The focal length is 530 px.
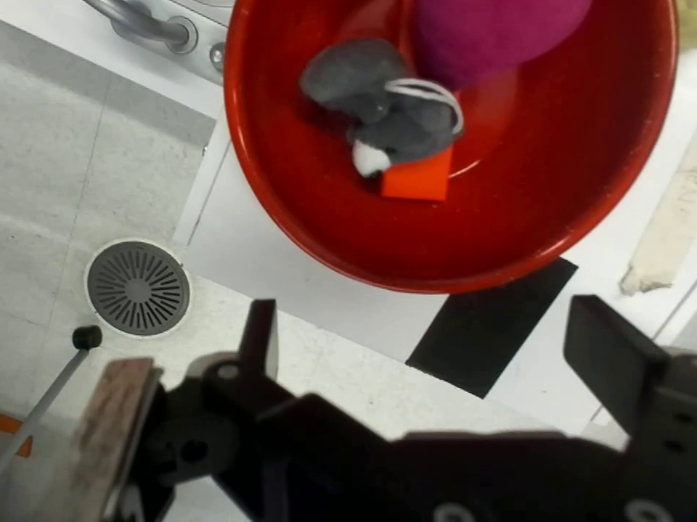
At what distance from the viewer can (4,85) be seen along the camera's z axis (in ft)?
3.48

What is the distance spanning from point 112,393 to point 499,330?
22.2 centimetres

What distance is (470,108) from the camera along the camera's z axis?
0.24 meters

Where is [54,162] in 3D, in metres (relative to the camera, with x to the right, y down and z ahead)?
(-0.631, -0.211, 1.118)

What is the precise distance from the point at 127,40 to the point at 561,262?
54.1cm

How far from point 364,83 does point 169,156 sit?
1.00 m

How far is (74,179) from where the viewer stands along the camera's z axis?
1.13 m

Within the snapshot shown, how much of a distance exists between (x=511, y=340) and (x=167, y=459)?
21.8 centimetres

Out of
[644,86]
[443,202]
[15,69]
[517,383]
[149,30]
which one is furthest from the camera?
[15,69]

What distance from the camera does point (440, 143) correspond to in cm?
20.8

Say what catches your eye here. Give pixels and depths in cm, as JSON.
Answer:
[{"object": "bowl", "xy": [547, 173], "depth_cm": 23.2}, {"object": "grey toy", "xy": [390, 102], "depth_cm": 20.1}, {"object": "purple toy", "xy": [496, 37], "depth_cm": 18.7}]

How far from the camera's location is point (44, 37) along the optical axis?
0.59 m

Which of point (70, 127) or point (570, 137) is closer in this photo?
point (570, 137)

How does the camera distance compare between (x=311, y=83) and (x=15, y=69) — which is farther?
(x=15, y=69)

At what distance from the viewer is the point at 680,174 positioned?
25.7cm

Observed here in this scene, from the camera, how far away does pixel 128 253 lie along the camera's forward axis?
1190 mm

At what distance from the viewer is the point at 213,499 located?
56.62 inches

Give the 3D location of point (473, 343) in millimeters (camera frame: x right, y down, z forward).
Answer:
(67, 44, 288)
